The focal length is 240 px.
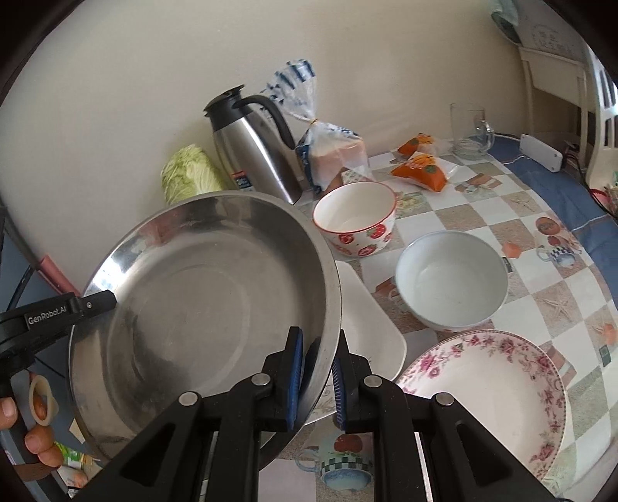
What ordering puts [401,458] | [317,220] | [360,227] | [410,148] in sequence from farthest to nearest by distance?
[410,148]
[360,227]
[317,220]
[401,458]

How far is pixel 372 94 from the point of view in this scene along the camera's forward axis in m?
0.409

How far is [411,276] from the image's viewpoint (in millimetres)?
227

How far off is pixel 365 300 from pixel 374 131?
436 mm

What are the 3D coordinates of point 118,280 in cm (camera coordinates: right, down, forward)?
(-19.0, 0.8, 17.4)

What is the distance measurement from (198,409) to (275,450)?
42mm

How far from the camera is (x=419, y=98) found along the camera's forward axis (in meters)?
0.402

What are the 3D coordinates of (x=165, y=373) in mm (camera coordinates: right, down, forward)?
(-114, 78, 145)

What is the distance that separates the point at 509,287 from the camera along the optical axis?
0.204m

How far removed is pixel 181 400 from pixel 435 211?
0.375 metres

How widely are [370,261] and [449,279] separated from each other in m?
0.108

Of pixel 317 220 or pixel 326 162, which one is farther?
pixel 326 162

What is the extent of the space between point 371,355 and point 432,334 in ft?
0.227

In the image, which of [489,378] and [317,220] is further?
[317,220]

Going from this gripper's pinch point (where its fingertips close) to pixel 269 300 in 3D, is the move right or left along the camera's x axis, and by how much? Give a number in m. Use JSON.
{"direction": "left", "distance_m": 0.032}

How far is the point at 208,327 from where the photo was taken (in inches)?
6.35

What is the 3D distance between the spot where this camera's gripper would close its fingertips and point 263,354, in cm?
4.1

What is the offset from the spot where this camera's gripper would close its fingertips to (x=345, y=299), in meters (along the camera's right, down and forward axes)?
(0.035, -0.007, 0.129)

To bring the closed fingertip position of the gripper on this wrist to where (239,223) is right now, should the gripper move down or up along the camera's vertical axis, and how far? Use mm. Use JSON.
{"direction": "up", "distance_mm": 78}

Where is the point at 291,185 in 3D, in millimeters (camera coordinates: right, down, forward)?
(-44, -180, 467)

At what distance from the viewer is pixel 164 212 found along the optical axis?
188 millimetres

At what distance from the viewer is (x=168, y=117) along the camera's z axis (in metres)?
0.417

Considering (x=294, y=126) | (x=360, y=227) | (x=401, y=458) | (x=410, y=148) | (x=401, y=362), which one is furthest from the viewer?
(x=410, y=148)

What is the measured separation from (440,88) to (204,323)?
643 millimetres

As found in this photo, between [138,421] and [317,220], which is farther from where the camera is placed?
[317,220]

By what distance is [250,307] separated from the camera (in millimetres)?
165

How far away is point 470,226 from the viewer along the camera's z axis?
0.280 m
